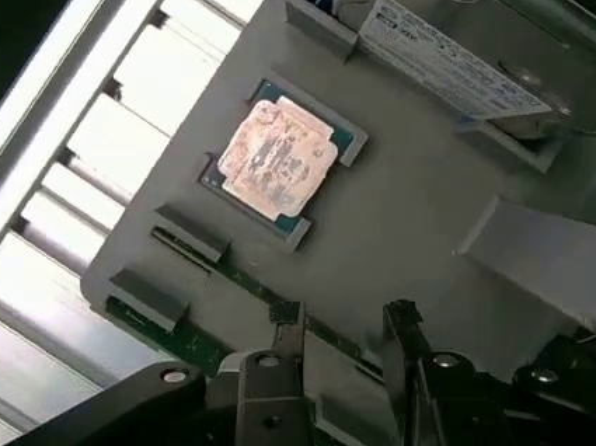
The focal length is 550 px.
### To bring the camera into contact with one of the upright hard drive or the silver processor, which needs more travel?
the silver processor

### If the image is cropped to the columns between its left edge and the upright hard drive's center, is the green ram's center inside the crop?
yes

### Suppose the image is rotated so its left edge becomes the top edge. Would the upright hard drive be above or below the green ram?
below

